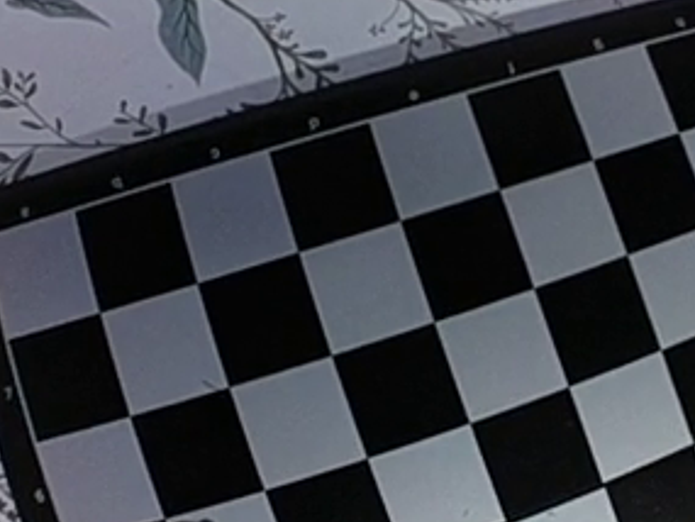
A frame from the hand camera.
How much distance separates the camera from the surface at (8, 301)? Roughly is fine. 245 mm
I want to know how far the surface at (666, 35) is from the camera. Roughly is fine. 254 mm
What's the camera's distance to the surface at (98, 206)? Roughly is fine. 248 mm
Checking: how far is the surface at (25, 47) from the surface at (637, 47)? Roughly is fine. 209 mm
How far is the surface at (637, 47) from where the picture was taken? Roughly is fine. 253 mm
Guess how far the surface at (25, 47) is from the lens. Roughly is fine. 271 mm
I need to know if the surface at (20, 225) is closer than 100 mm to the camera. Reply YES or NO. NO
